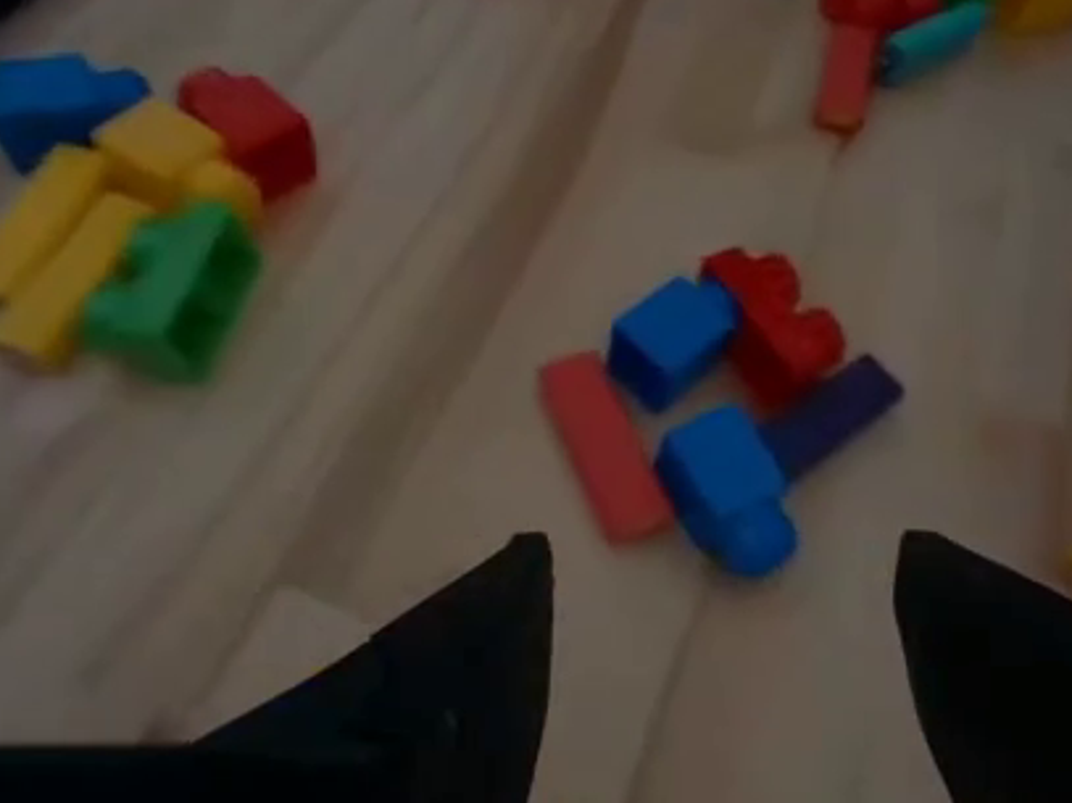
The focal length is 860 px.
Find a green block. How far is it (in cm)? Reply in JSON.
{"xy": [164, 309], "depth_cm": 29.9}
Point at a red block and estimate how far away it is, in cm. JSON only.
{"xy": [580, 398], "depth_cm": 32.8}
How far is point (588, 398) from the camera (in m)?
0.328
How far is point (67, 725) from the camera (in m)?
0.259
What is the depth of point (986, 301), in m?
0.405
